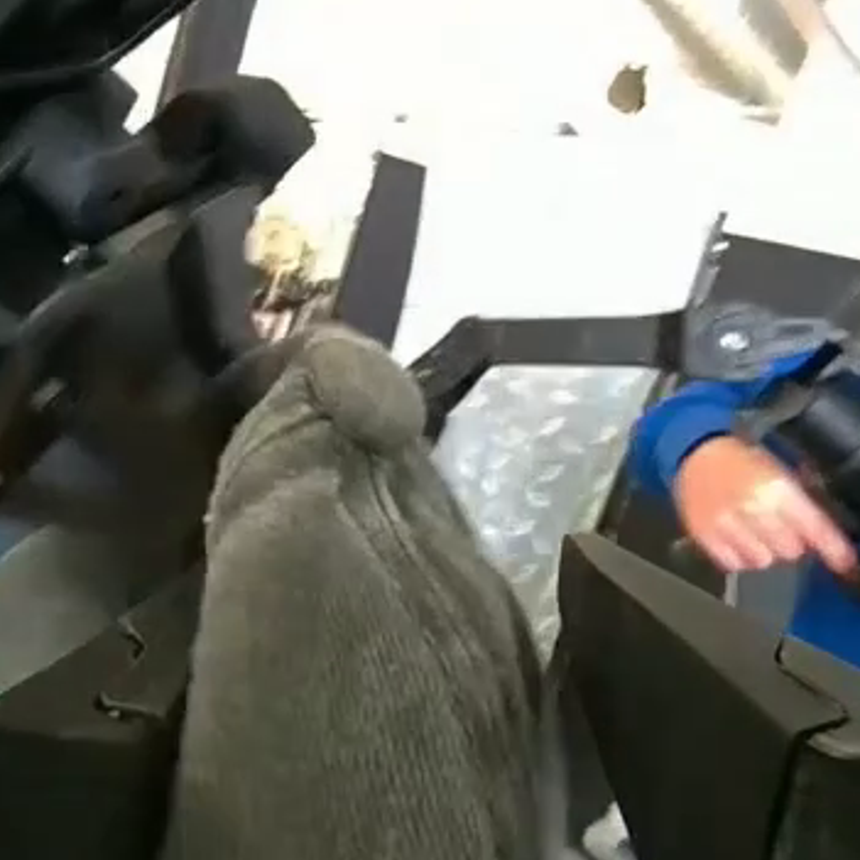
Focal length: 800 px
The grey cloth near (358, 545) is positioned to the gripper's left.
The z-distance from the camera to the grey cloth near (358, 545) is 7.8 cm.
